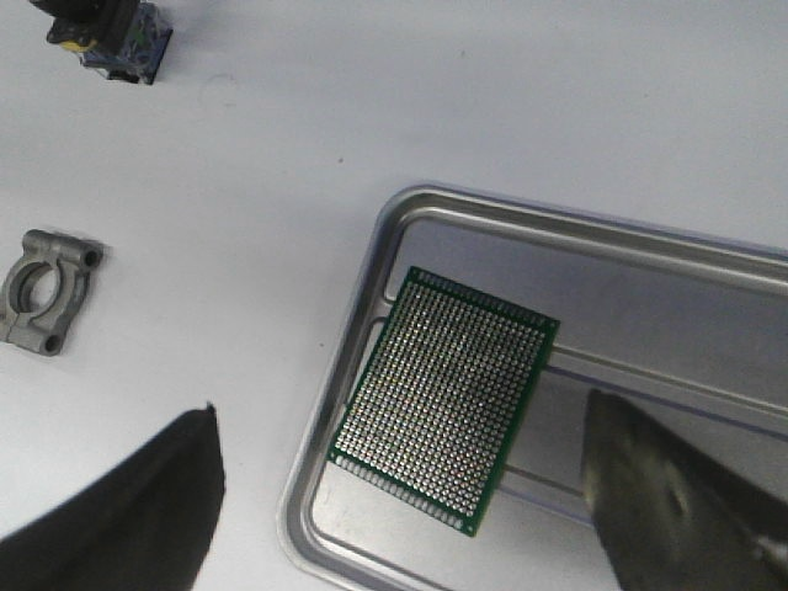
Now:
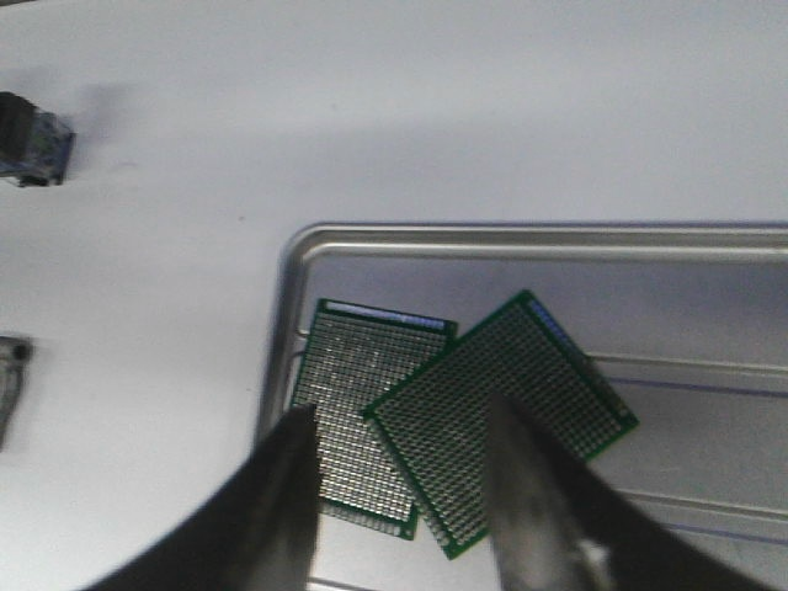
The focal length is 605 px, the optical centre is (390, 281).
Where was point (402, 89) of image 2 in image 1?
[540, 47]
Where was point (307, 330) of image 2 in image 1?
[393, 297]
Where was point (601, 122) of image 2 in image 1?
[767, 129]
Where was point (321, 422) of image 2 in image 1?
[395, 397]
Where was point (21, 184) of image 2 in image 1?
[110, 76]
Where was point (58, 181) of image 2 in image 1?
[149, 81]
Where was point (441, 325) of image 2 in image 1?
[541, 321]
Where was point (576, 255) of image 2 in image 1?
[711, 276]
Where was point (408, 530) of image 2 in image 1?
[470, 525]
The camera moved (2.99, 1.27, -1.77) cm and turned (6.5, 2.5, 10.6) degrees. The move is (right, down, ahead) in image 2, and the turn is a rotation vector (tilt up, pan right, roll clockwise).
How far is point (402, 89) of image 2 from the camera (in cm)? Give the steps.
Same point in image 1: (540, 47)
Lens distortion: small
Without the rotation = (540, 47) rotated by (-6.5, -2.5, -10.6) degrees = (470, 104)
Shift in x = 470 - 402 = 68 px
Pixels from centre = 470 - 390 = 80 px
Depth = (focal length · move right - pixels from centre · move ahead) / shift = (605 · 2.99 - 80 · (-1.77)) / 68 = (1808.95 - (-141.6)) / 68 = 1950.55 / 68 = 28.7 cm
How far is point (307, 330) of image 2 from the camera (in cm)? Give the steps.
Same point in image 1: (393, 297)
Lens distortion: small
Without the rotation = (393, 297) rotated by (-6.5, -2.5, -10.6) degrees = (376, 367)
Shift in x = 376 - 307 = 69 px
Pixels from centre = 376 - 390 = -14 px
Depth = (focal length · move right - pixels from centre · move ahead) / shift = (605 · 2.99 - (-14) · (-1.77)) / 69 = (1808.95 - 24.78) / 69 = 1784.17 / 69 = 25.9 cm
